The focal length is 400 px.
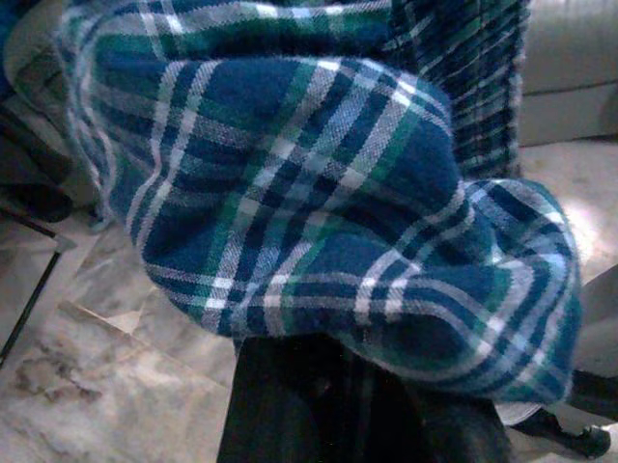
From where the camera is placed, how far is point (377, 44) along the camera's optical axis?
0.060m

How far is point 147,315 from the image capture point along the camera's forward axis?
3.120 ft

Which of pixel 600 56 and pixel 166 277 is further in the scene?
pixel 600 56

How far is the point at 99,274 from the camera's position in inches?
42.52

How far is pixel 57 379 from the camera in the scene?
0.921 metres

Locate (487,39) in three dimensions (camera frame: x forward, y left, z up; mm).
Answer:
(74, -34, 37)

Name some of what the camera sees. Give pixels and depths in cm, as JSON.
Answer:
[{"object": "cloth", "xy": [319, 231], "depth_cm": 6.2}]

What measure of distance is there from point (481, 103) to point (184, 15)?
59 millimetres

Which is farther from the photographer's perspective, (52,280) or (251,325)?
(52,280)

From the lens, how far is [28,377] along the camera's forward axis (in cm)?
94.8

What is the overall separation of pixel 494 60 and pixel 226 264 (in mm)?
65

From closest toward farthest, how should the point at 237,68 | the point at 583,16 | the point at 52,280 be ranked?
the point at 237,68, the point at 583,16, the point at 52,280

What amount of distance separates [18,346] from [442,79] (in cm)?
126.5

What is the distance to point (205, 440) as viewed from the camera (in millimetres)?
752

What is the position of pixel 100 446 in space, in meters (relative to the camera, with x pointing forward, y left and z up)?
(0.802, 0.434, -0.442)

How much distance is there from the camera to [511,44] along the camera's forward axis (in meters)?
0.075

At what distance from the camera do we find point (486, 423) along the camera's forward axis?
0.188ft

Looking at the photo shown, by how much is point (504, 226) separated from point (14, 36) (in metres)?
1.077
